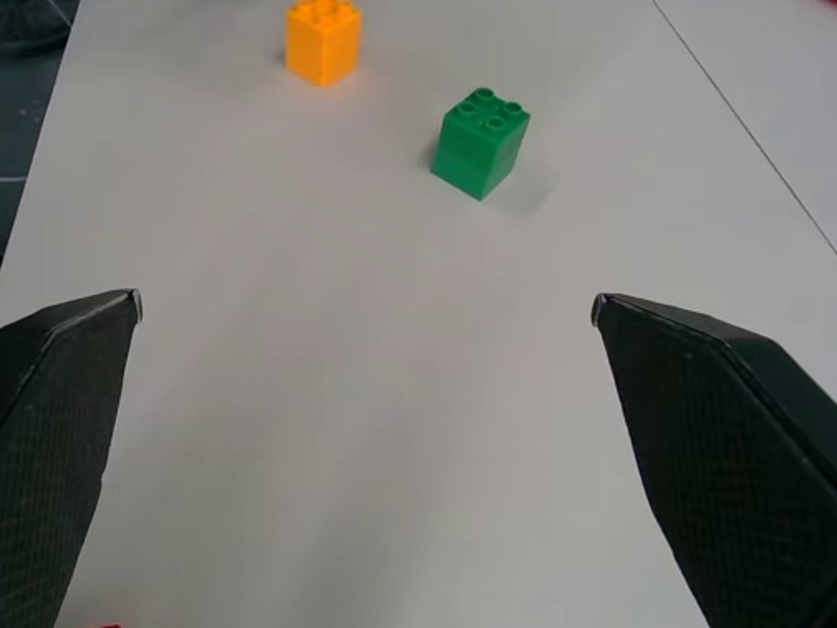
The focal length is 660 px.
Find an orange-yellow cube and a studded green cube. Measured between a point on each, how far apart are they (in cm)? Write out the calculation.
Orange-yellow cube: pixel (324, 24), depth ~ 36.2 cm
Studded green cube: pixel (481, 135), depth ~ 30.8 cm
Offset in the image plane ~ 10.4 cm
Depth offset = 36.2 - 30.8 = 5.4 cm
Distance = sqrt(offset in the image plane**2 + depth offset**2) = sqrt(10.4**2 + 5.4**2) = 11.7 cm
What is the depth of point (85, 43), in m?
0.427
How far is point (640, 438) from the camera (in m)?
0.087
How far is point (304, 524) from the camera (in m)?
0.231
